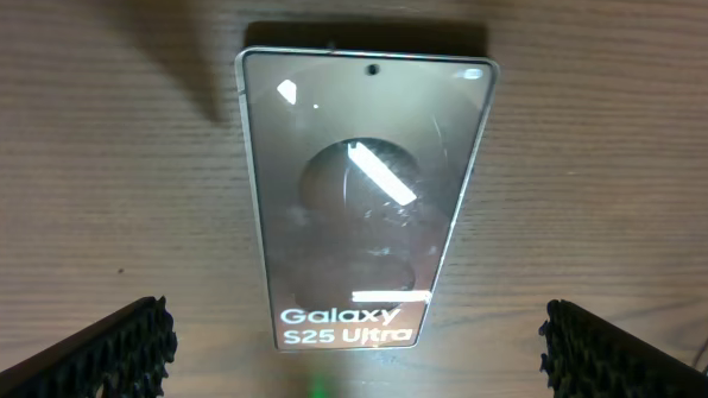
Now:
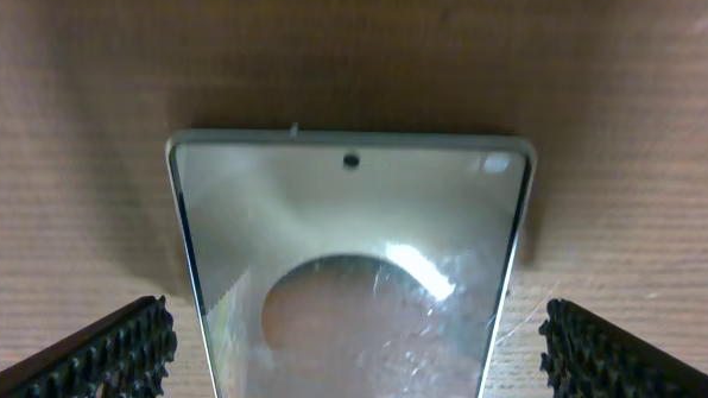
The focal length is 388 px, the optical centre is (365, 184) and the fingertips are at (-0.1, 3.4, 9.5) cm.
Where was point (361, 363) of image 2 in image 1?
[368, 218]
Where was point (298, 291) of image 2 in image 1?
[326, 165]
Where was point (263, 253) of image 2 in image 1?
[304, 137]
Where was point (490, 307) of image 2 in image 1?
[459, 178]
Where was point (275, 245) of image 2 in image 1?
[313, 131]
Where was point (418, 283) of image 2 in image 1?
[412, 159]
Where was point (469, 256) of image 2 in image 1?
[449, 140]
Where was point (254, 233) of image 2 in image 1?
[299, 122]
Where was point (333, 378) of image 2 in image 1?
[345, 230]
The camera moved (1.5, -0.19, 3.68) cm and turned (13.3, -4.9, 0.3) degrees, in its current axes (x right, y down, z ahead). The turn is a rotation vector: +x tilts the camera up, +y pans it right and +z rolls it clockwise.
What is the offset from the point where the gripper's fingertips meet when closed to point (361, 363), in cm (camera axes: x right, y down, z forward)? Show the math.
Match in image 1: (368, 218)
Lens distortion: small
Without the rotation = (368, 218) rotated by (-13.3, 4.9, -0.3) degrees = (403, 313)
Shift in y = 313 - 363 = -50 px
Pixels from centre = 313 - 184 = 129 px
Depth = (focal length * move down - pixels from centre * move ahead) / shift = (388 * (-0.19) - 129 * 3.68) / (-50) = (-73.72 - 474.72) / (-50) = -548.44 / (-50) = 11.0 cm
Right of the camera = (x - centre x) * depth / focal length = (361 - 365) * 11.0 / 388 = -0.1 cm
Down from the camera = (y - centre y) * depth / focal length = (363 - 184) * 11.0 / 388 = 5.1 cm
From the fingertips = (right, down, depth) - fingertips = (-0.1, 5.1, 11.0) - (-0.1, 3.4, 9.5) = (0.0, 1.7, 1.5) cm
Between the fingers? no
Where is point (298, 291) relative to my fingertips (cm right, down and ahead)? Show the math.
Match in image 1: (326, 165)
Lens distortion: small
Without the rotation = (326, 165) rotated by (-13.3, 4.9, -0.3) degrees = (359, 256)
Shift in x = 359 - 298 = 61 px
Pixels from centre = 359 - 365 = -6 px
Depth = (focal length * move right - pixels from centre * move ahead) / shift = (388 * 1.5 - (-6) * 3.68) / 61 = (582 - (-22.08)) / 61 = 604.08 / 61 = 9.9 cm
Right of the camera = (x - centre x) * depth / focal length = (298 - 365) * 9.9 / 388 = -1.7 cm
Down from the camera = (y - centre y) * depth / focal length = (291 - 184) * 9.9 / 388 = 2.7 cm
From the fingertips = (right, down, depth) - fingertips = (-1.7, 2.7, 9.9) - (-0.1, 3.4, 9.5) = (-1.6, -0.7, 0.4) cm
Between the fingers? maybe
